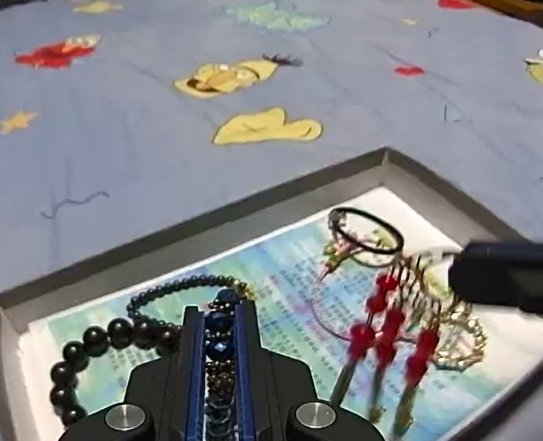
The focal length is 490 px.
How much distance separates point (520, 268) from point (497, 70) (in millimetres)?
542

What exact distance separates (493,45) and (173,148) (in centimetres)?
52.0

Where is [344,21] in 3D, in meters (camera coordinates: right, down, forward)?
(0.118, -0.306, 0.713)

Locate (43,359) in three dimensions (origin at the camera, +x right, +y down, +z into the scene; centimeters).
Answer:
(-12.8, 8.1, 25.2)

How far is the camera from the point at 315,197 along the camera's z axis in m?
0.343

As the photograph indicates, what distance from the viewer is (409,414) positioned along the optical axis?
22.6cm

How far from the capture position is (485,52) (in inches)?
24.77

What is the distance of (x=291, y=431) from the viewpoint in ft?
0.258

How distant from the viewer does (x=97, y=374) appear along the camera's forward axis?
248 mm

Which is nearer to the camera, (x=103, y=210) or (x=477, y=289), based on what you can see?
(x=477, y=289)

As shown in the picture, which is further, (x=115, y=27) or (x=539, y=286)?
(x=115, y=27)

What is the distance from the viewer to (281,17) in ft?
2.377

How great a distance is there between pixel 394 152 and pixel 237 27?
0.440 metres

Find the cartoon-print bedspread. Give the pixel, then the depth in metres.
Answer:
[79,121], 0.474 metres

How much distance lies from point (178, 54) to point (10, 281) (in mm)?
411

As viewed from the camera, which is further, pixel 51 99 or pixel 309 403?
pixel 51 99

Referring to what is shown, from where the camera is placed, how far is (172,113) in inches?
18.78

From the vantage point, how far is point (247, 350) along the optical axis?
0.102 meters
